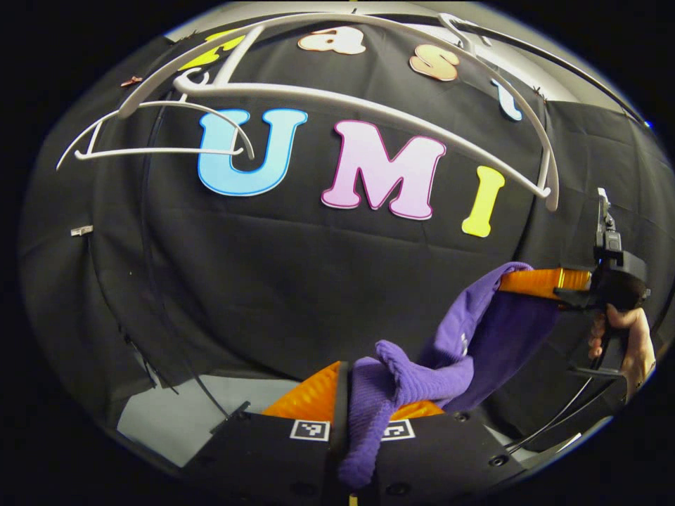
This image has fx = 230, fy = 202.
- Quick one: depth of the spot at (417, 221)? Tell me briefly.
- About 24.4 in.
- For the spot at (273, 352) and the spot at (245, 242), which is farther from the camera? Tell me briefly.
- It would be the spot at (273, 352).
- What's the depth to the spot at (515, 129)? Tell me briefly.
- It's about 20.9 in away.
